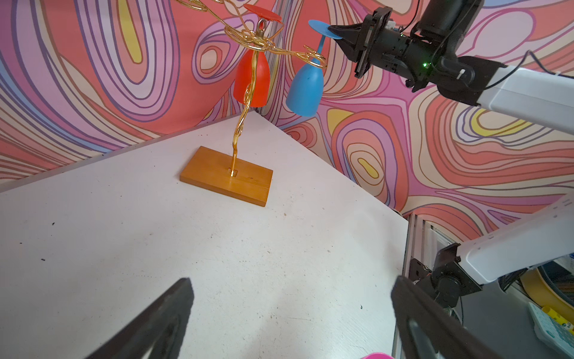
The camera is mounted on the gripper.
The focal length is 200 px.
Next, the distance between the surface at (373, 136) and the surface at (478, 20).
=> Looks like 34.0 cm.
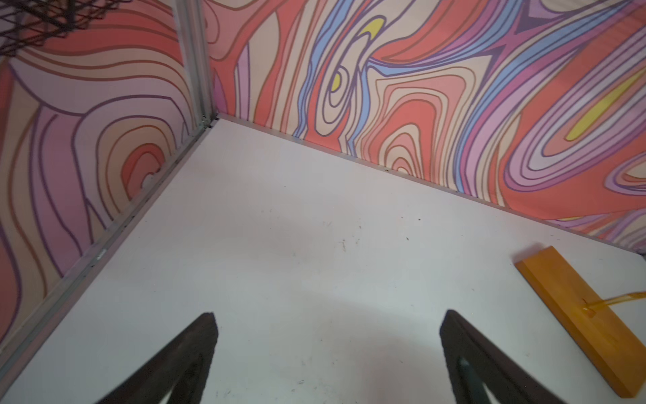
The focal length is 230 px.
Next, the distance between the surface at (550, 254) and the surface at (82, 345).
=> Looks like 77.1 cm.
